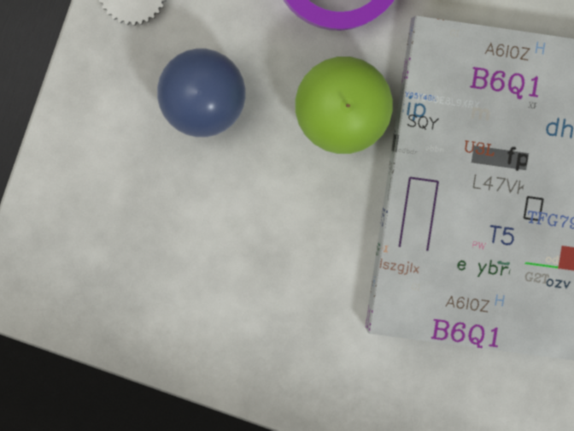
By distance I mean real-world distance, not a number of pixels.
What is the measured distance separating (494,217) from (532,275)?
0.055m

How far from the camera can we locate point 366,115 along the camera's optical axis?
0.801m

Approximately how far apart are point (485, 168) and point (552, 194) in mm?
56

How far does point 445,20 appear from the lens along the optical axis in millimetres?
837

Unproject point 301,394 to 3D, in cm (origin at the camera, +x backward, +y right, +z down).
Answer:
(-88.8, 1.2, 14.5)

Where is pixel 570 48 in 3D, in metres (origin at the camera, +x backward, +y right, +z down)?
(-0.842, 0.217, -0.128)

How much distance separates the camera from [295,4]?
32.78 inches

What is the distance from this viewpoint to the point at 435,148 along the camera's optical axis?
2.777 feet

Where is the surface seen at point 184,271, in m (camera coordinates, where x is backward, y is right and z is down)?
(-0.875, -0.081, 0.045)

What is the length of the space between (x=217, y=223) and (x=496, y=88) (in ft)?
0.792

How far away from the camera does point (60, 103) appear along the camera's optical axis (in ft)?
2.815

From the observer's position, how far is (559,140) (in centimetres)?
84.9

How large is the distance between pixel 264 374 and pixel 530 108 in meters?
0.297

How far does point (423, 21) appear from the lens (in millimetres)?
836

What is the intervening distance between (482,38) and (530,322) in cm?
22.5

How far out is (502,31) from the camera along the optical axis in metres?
0.839

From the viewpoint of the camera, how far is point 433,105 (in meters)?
0.843

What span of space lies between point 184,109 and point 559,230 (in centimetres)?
30.6
